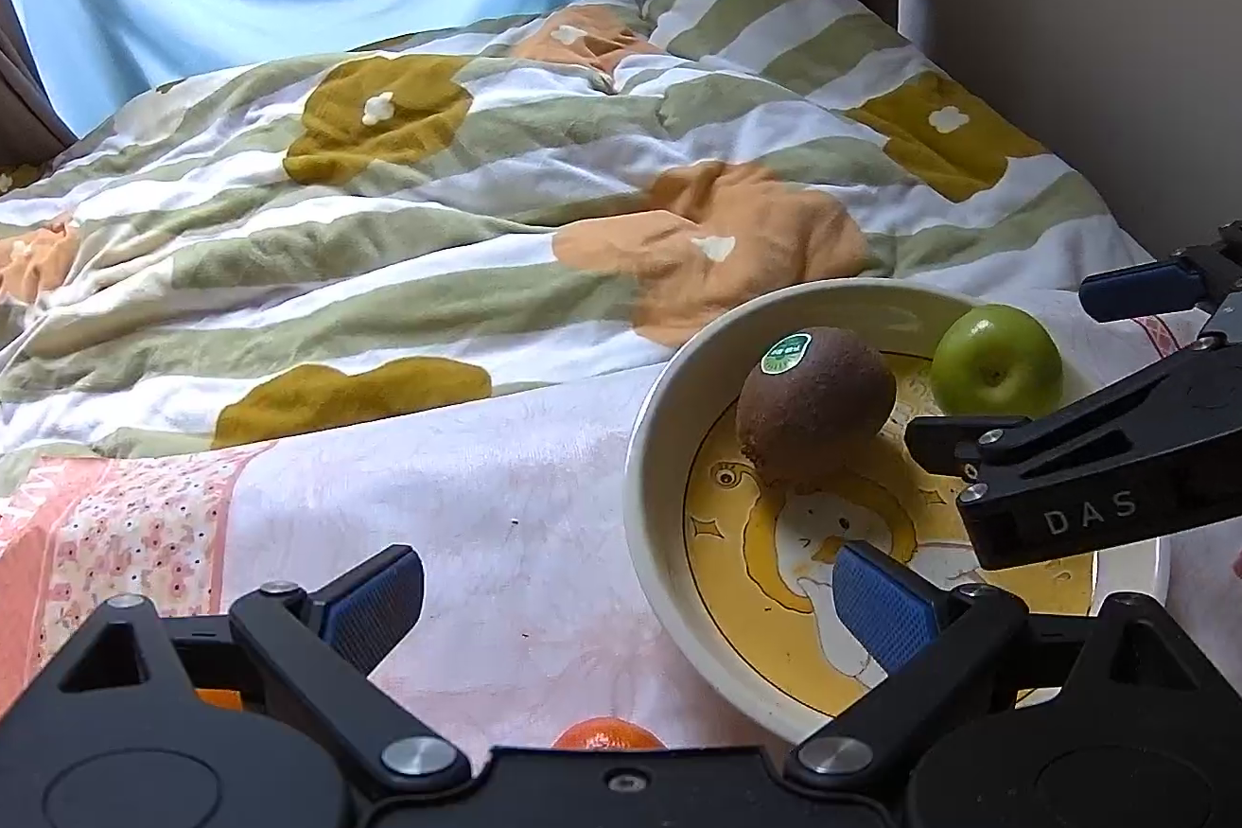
Is the orange at (599,732) on the right-hand or left-hand side of the kiwi in this picture?
(A) left (B) right
(A)
is the kiwi too wide for a gripper opening of 10 centimetres?
(A) Yes (B) No
(B)
Regarding the picture, is the kiwi down or up from the cream plate at (730,557)?
(A) down (B) up
(B)
To get the green sticker onto the cream plate at (730,557), is the required image direction down or up?
(A) up (B) down
(B)
Tell me the move, in the camera's own directions (left/right, up/down, forward/back), that brings the orange at (599,732) to where the green sticker at (782,357) is.
(A) left 6.3 centimetres, down 10.9 centimetres, forward 6.5 centimetres (B) left 6.3 centimetres, up 10.9 centimetres, forward 6.5 centimetres (C) right 6.3 centimetres, up 10.9 centimetres, forward 6.5 centimetres (D) right 6.3 centimetres, down 10.9 centimetres, forward 6.5 centimetres
(C)
